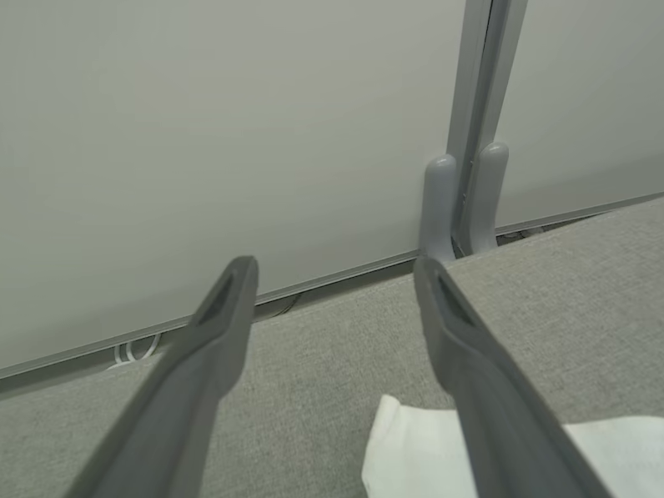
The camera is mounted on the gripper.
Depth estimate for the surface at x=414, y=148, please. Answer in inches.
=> 18.0in
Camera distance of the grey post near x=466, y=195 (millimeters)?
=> 510mm
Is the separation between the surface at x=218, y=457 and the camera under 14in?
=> yes
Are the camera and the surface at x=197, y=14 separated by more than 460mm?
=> no
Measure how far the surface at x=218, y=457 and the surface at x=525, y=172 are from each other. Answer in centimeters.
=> 49.7cm
